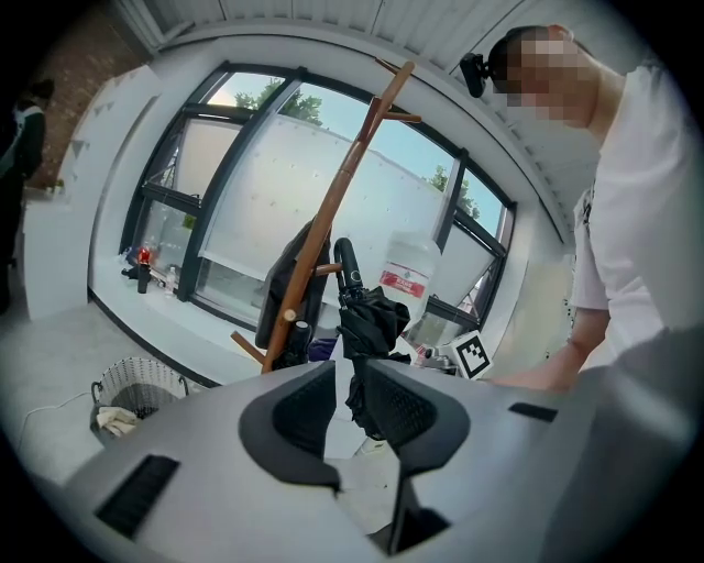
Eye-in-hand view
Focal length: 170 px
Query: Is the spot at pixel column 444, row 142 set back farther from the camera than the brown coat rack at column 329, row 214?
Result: Yes.
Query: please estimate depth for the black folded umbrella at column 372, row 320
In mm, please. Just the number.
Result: 218
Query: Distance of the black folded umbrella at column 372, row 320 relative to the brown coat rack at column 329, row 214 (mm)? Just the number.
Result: 199
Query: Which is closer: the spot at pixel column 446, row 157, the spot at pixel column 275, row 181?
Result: spot at pixel column 275, row 181
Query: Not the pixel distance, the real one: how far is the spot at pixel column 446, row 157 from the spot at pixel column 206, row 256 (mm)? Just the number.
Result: 2186
